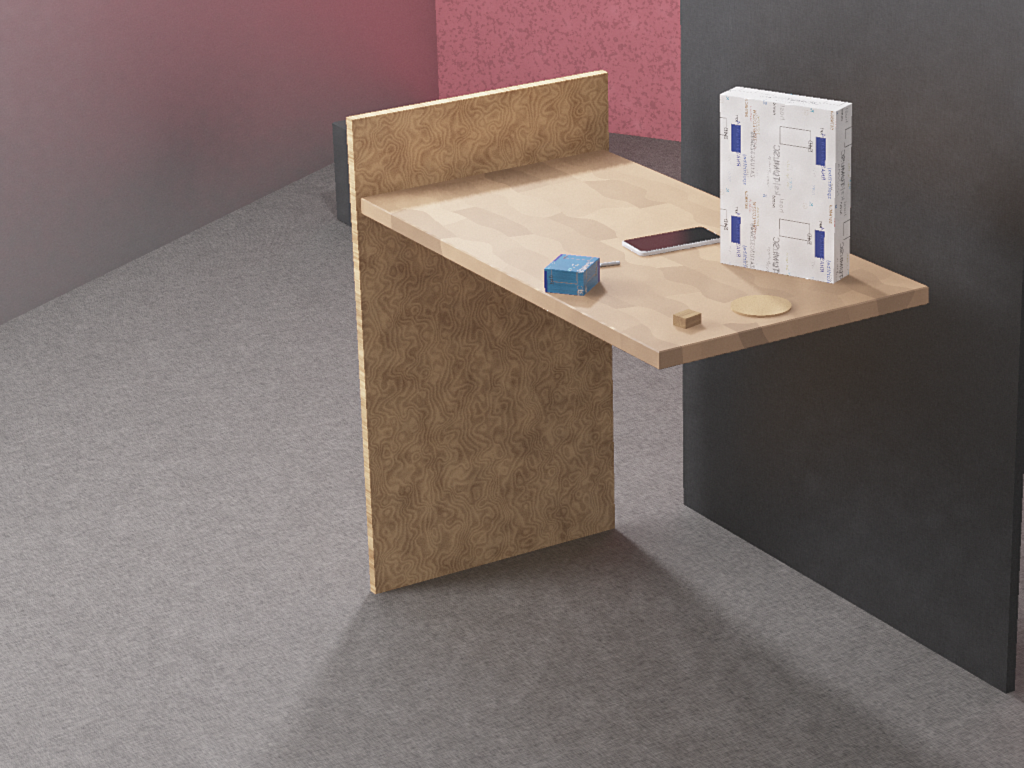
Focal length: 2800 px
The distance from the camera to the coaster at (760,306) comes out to four hundred thirty-seven centimetres.
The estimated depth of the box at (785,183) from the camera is four hundred forty-six centimetres.
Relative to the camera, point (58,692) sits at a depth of four hundred ninety-one centimetres.
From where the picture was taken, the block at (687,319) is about four hundred twenty-nine centimetres away.
